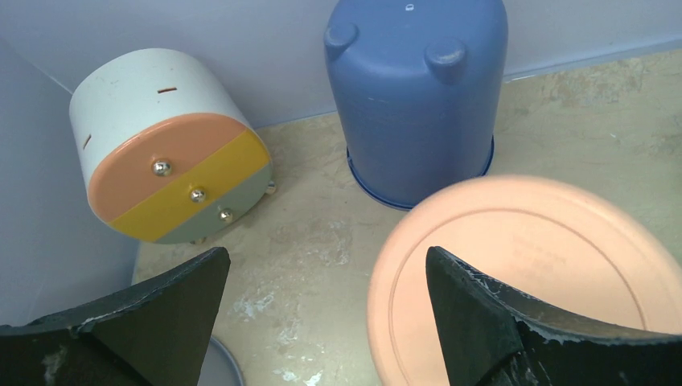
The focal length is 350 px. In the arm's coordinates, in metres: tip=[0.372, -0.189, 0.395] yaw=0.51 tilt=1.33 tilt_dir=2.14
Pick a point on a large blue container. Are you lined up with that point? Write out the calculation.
Large blue container: pixel (415, 50)
Where the gripper would land if it went straight down: (371, 306)
Offset right in the picture ≈ 0.053 m
Offset up in the picture ≈ 0.230 m
Picture right, in the arm's axes = (cos(yaw), sin(yaw)) = (cos(0.51), sin(0.51)) = (0.873, 0.488)
Picture up, in the arm's axes = (-sin(yaw), cos(yaw)) = (-0.488, 0.873)
Move = offset right * picture right + offset up * picture up = 0.053 * (0.873, 0.488) + 0.230 * (-0.488, 0.873) = (-0.066, 0.227) m
Target = tip + move = (0.372, -0.189) + (-0.066, 0.227) = (0.306, 0.038) m
Length of the move = sqrt((-0.066)^2 + 0.227^2) = 0.236 m
Lined up (within 0.02 m)? 0.236 >= 0.02, so no
